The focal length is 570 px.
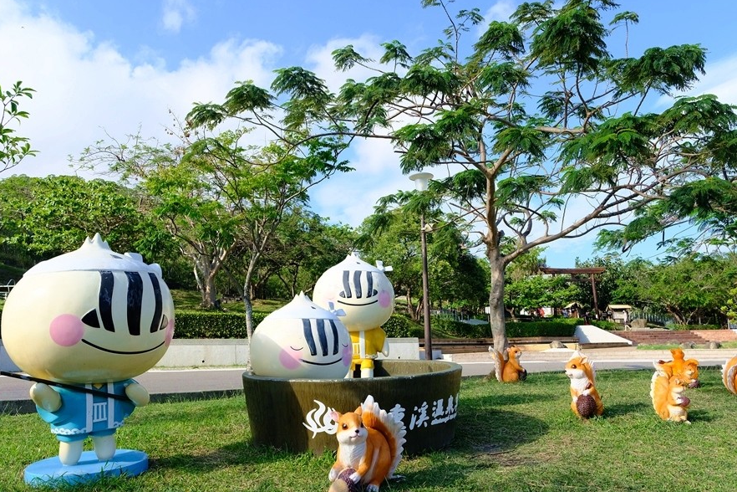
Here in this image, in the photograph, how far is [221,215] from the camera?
1679 centimetres

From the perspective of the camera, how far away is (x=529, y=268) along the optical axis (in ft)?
145

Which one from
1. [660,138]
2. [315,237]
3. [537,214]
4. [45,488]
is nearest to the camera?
[45,488]

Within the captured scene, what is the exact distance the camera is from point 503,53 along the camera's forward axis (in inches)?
457

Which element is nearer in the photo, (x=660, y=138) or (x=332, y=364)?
(x=332, y=364)

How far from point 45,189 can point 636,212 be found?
20.8 metres

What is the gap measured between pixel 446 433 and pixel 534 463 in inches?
46.4

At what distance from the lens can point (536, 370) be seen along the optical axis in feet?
62.0

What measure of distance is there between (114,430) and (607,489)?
4.44 meters

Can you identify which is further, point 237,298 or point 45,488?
point 237,298

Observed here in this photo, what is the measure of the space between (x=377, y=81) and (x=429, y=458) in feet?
24.0

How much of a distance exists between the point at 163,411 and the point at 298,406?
4321 mm

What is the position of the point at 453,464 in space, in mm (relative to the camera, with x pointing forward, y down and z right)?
(5679, 2177, 845)

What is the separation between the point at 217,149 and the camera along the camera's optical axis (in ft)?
47.2

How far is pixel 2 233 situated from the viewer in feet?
106

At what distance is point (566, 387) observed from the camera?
11.5m

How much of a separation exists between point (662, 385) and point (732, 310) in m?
37.3

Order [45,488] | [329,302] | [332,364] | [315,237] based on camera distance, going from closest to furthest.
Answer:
[45,488] < [332,364] < [329,302] < [315,237]

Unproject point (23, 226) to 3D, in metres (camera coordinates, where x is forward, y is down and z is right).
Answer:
(21.32, -0.72, -12.71)

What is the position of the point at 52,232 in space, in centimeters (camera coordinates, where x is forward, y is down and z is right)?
(2133, -50, -1168)

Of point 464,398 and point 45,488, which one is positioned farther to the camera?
point 464,398

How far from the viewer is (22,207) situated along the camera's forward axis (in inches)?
874

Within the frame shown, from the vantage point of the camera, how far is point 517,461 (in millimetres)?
5868
